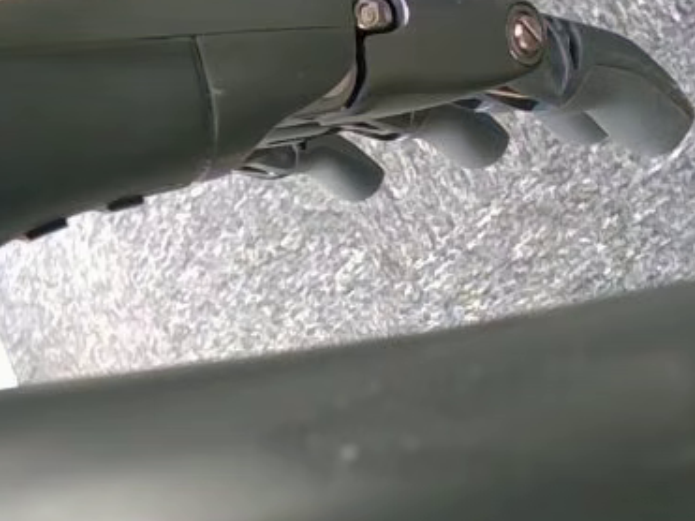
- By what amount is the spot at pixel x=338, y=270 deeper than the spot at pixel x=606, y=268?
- 26.3 cm
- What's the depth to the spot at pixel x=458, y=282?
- 91.1 cm
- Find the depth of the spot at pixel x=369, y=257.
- 99.9 cm
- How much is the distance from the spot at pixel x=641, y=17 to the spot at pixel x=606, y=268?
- 23.5 cm
